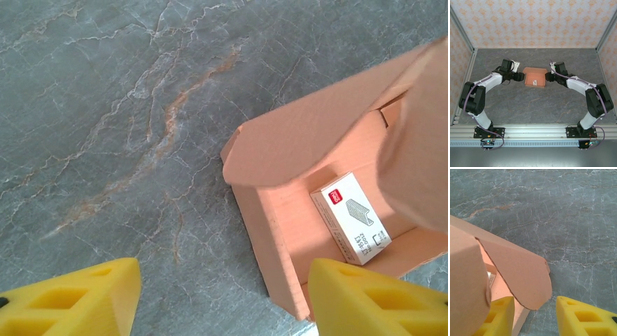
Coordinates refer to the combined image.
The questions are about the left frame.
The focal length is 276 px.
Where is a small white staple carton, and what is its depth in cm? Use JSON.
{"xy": [352, 217], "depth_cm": 18.2}
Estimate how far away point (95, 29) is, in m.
0.18
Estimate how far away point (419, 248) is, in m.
0.18
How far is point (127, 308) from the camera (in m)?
0.08
